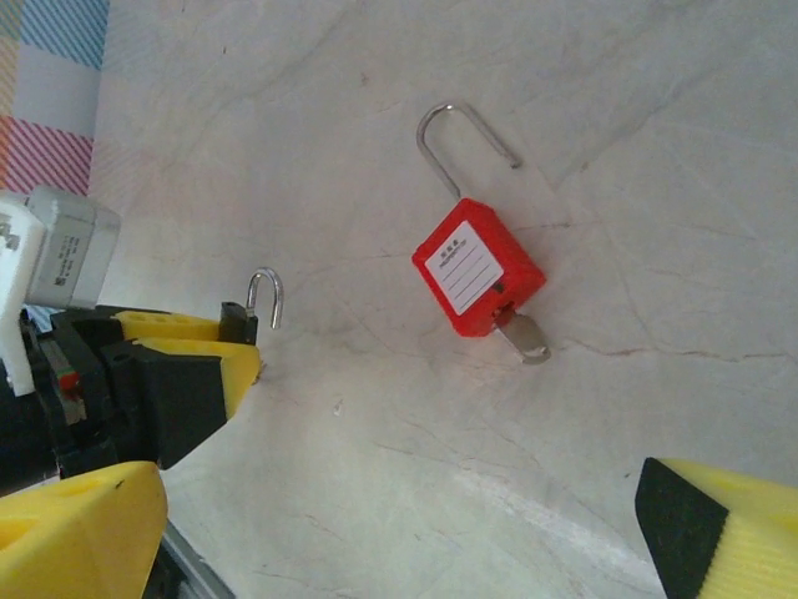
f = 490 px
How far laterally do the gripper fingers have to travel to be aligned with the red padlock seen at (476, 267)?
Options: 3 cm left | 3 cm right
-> 3 cm right
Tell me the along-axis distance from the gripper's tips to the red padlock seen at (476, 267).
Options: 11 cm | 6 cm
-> 11 cm
